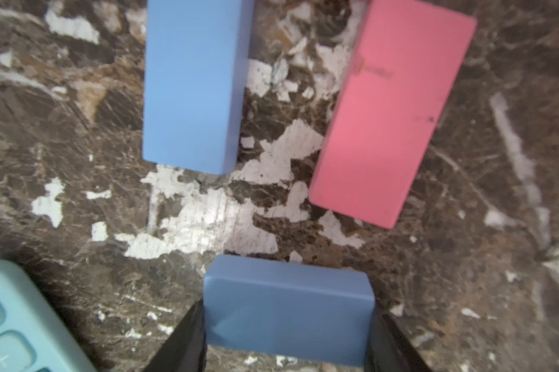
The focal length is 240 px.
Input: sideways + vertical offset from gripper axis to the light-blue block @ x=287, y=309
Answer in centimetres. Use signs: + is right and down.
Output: (0.1, -1.1)
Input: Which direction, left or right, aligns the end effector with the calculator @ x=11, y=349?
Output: left
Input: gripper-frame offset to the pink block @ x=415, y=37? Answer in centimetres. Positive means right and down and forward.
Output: (3.6, -9.1, 1.3)
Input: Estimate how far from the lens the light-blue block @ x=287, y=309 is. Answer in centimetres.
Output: 8.5
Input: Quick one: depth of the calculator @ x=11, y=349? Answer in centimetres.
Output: 10.5
